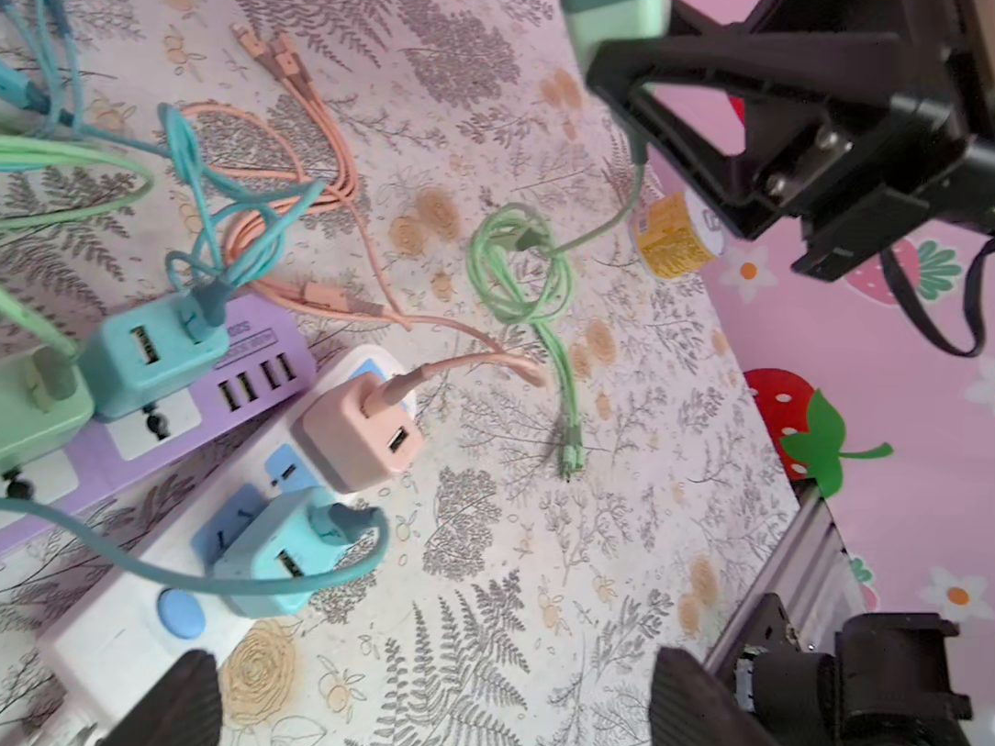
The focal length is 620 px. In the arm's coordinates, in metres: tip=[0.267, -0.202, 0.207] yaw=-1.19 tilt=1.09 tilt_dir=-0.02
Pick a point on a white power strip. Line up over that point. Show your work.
White power strip: pixel (117, 638)
Where the gripper would land: (134, 684)
Offset right in the picture ≈ -0.007 m
Offset up in the picture ≈ 0.014 m
Picture right, in the arm's axes = (cos(yaw), sin(yaw)) = (cos(-1.19), sin(-1.19)) = (0.372, -0.928)
Picture up, in the arm's axes = (-sin(yaw), cos(yaw)) = (0.928, 0.372)
Move = offset right × picture right + offset up × picture up = -0.007 × (0.372, -0.928) + 0.014 × (0.928, 0.372) = (0.010, 0.012) m
New position = tip + move = (0.267, -0.202) + (0.010, 0.012) = (0.277, -0.190) m
Length of the move = √(0.010² + 0.012²) = 0.016 m
Lined up before moving (within 0.02 m)? 0.016 < 0.02, so yes
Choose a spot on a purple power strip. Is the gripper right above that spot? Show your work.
Purple power strip: pixel (252, 376)
Where the gripper would land: (134, 684)
Offset right in the picture ≈ 0.025 m
Offset up in the picture ≈ 0.115 m
Picture right, in the arm's axes = (cos(yaw), sin(yaw)) = (cos(-1.19), sin(-1.19)) = (0.372, -0.928)
Picture up, in the arm's axes = (-sin(yaw), cos(yaw)) = (0.928, 0.372)
Move = offset right × picture right + offset up × picture up = 0.025 × (0.372, -0.928) + 0.115 × (0.928, 0.372) = (0.116, 0.020) m
New position = tip + move = (0.267, -0.202) + (0.116, 0.020) = (0.383, -0.182) m
Length of the move = √(0.116² + 0.020²) = 0.118 m
Lined up (within 0.02 m)? 0.118 ≥ 0.02, so no
